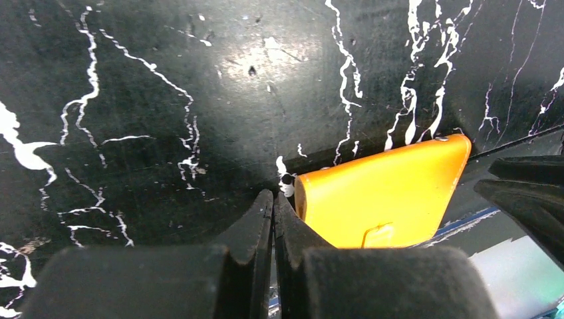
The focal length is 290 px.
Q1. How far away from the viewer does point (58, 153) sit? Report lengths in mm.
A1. Close to 106 millimetres.

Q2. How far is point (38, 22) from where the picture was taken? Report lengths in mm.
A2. Somewhere near 86 millimetres.

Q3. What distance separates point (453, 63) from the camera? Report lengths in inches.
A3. Roughly 6.0 inches from the viewpoint.

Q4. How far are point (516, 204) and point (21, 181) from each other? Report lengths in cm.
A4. That's roughly 24.9 centimetres.

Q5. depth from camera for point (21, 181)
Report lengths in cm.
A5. It's roughly 10.5 centimetres from the lens.

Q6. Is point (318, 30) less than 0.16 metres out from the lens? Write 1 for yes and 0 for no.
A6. 1

